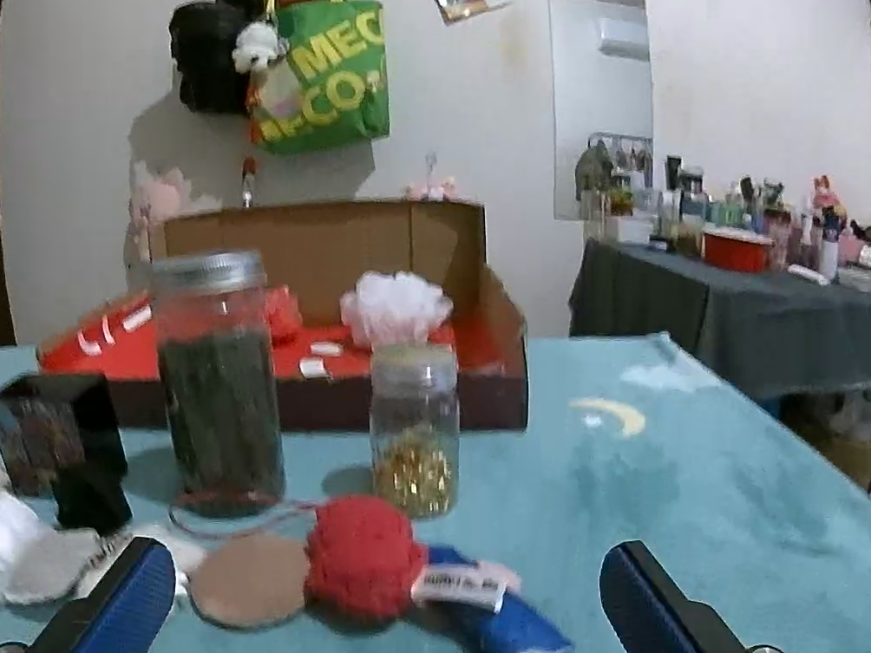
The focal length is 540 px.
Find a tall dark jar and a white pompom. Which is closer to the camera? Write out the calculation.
Tall dark jar: pixel (220, 383), depth ~ 23.4 cm
White pompom: pixel (398, 305), depth ~ 47.5 cm
Depths: 23.4 < 47.5
Answer: tall dark jar
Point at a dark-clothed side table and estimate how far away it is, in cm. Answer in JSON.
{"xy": [789, 331], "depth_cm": 72.4}
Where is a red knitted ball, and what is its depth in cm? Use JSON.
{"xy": [363, 561], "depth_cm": 18.6}
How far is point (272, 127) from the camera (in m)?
1.131
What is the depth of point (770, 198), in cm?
110.5
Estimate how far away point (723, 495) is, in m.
0.250
